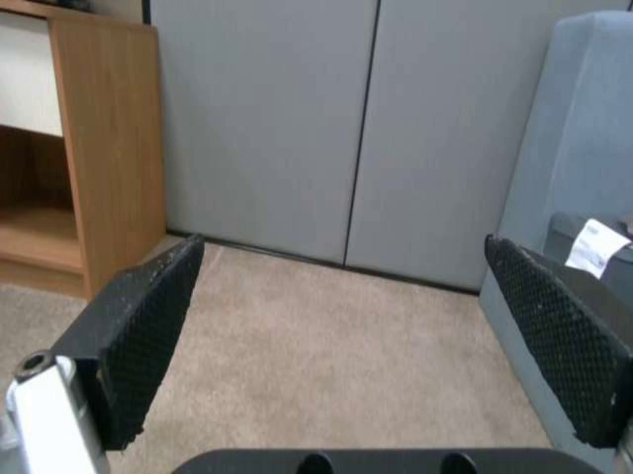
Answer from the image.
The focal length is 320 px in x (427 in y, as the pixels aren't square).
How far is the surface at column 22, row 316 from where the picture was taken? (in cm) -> 64.8 cm
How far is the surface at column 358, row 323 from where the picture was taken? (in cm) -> 73.1 cm
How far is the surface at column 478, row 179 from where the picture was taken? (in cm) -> 77.6 cm
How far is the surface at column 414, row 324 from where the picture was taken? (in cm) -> 76.1 cm
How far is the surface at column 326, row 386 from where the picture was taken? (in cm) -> 58.7 cm
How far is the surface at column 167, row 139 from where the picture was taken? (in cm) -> 87.6 cm
